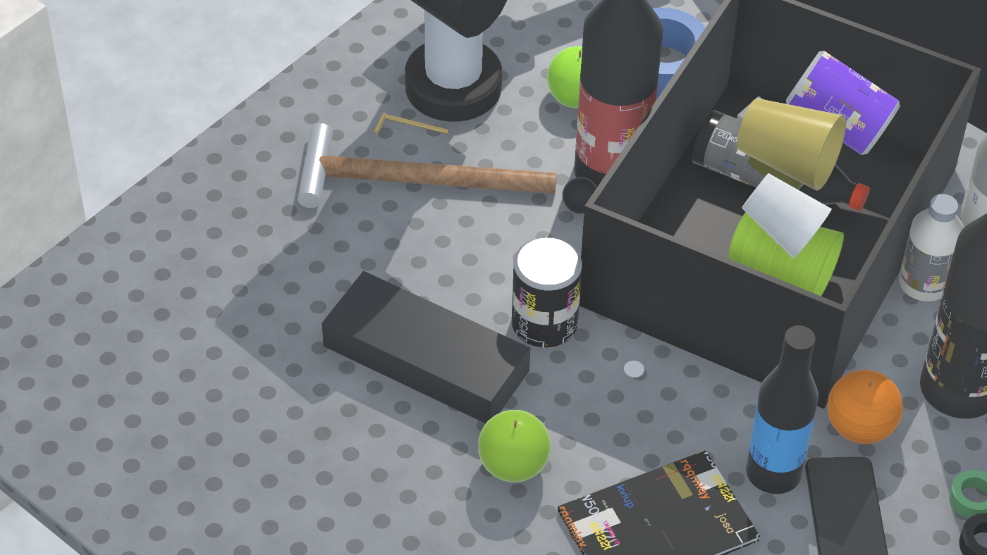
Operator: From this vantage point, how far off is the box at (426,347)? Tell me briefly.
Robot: 2.49 metres from the camera.
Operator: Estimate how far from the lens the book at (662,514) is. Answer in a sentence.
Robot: It's about 2.40 metres away.
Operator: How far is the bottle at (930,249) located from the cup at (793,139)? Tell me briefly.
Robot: Estimated: 0.20 metres.
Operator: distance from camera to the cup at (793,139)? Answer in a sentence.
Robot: I'd estimate 2.51 metres.
